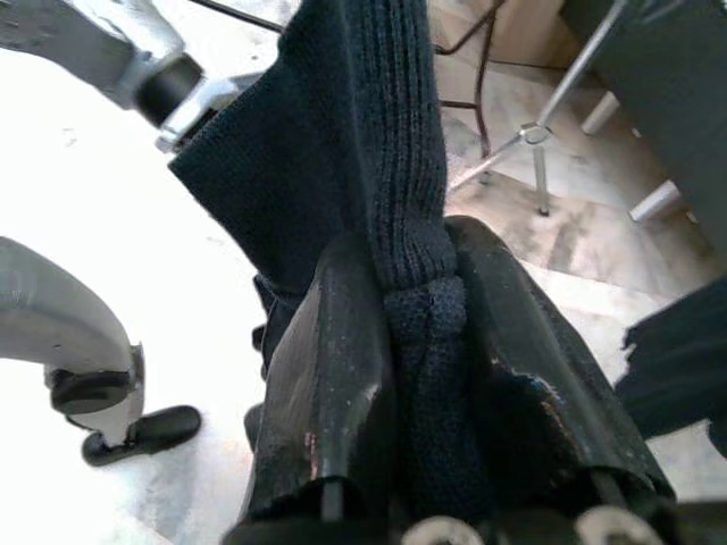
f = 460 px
**Question:** What depth would a depth sensor at the camera report for point (128,395)? Roughly is fine.
**Answer:** approx. 54cm

**Question:** At what distance from the camera does point (387,325) appear? Roughly is fine.
**Answer:** approx. 7cm

**Question:** Which is closer: point (482,292), point (200,118)?
**Answer:** point (482,292)

**Question:** What's the depth of point (379,351) in this frame? Roughly is fine.
**Answer:** approx. 6cm

**Question:** distance from camera to point (434,89)? Roughly is fine.
**Answer:** approx. 7cm

**Question:** Work out how far point (252,204) is from the camera's viewpoint. Roughly is fine.
**Answer:** approx. 12cm

**Question:** Checking: how far is point (252,204) from point (434,89)? Roughly is fine.
**Answer:** approx. 6cm

**Question:** Give the 3D distance separating point (387,325) and point (128,395). Roughly is fine.
**Answer:** approx. 57cm

